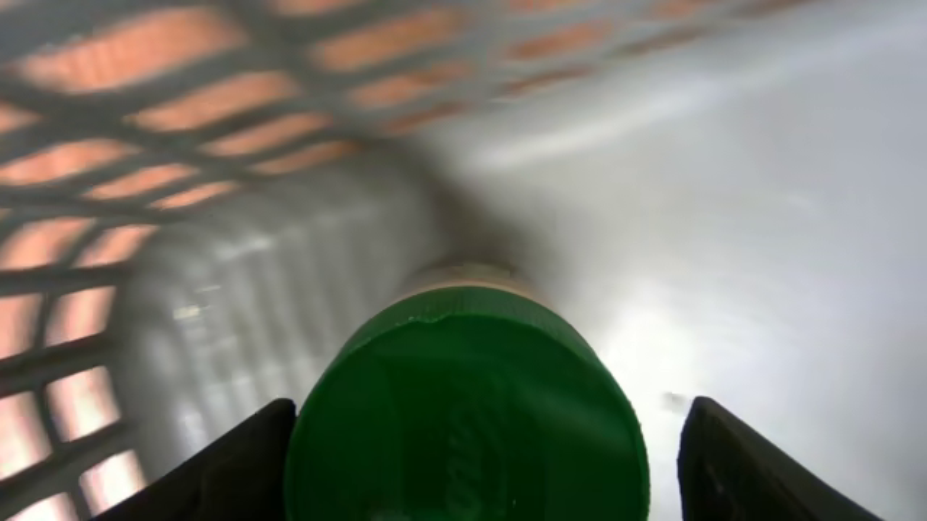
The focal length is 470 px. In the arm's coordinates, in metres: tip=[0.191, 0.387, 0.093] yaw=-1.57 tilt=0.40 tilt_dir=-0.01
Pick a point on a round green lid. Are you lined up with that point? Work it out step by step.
Round green lid: pixel (467, 413)
Going straight down, the gripper lands at: (461, 428)
Gap right in the picture: about 0.001 m
Gap up in the picture: about 0.011 m
Picture right, in the arm's axes = (cos(yaw), sin(yaw)) = (cos(-1.57), sin(-1.57)) = (0.001, -1.000)
Picture up, in the arm's axes = (-sin(yaw), cos(yaw)) = (1.000, 0.001)
Move = gap right * picture right + gap up * picture up = 0.001 * (0.001, -1.000) + 0.011 * (1.000, 0.001) = (0.011, -0.001) m
New position = tip + move = (0.191, 0.387) + (0.011, -0.001) = (0.202, 0.386) m
Length of the move = sqrt(0.011^2 + (-0.001)^2) = 0.011 m
Lined up (within 0.02 m)? 0.011 < 0.02, so yes
